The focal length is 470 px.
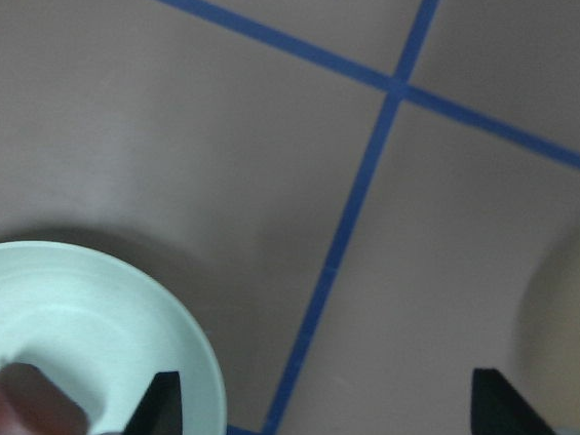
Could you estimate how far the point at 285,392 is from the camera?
30.3 cm

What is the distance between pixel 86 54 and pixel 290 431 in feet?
0.85

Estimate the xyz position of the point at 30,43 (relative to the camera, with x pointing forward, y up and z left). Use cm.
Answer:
(26.0, 9.7, 14.4)

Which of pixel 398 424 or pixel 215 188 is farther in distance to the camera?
pixel 398 424

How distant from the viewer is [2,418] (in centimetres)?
24.9

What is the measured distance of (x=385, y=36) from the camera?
10.81 inches

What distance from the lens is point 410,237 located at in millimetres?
294

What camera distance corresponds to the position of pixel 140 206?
0.911 feet

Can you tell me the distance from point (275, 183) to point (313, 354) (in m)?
0.11

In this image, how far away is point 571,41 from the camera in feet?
0.93

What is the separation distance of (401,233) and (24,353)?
239 millimetres

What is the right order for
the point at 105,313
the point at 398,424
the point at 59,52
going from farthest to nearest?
the point at 398,424
the point at 105,313
the point at 59,52

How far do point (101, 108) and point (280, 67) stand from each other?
0.345 feet

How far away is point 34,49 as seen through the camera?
0.26 metres

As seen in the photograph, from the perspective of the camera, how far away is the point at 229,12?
26.6 cm

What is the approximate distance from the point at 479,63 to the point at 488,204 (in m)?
0.09

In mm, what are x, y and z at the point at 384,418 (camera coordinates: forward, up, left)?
(311, -131, -61)

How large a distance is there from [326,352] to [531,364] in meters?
0.14

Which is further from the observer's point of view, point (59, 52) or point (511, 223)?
point (511, 223)

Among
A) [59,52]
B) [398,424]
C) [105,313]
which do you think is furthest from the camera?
[398,424]

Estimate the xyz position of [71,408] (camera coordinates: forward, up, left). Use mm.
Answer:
(279, -112, 128)

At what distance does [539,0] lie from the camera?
0.28 m

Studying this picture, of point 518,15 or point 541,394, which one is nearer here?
point 518,15
